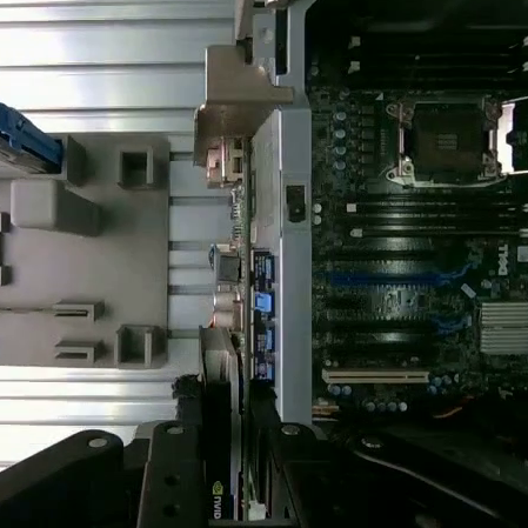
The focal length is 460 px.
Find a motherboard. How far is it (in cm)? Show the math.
Position in the image: (442, 148)
Edges: (440, 42), (440, 413)
Span in pixels = 413 - 42 = 371 px
Physical span ≈ 31.1 cm
Distance = focal length × physical span / span in pixels = 460 × 31.1 / 371 = 38.6 cm
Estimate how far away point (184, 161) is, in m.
0.414
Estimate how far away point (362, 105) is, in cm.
38.9
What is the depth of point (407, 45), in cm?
38.7
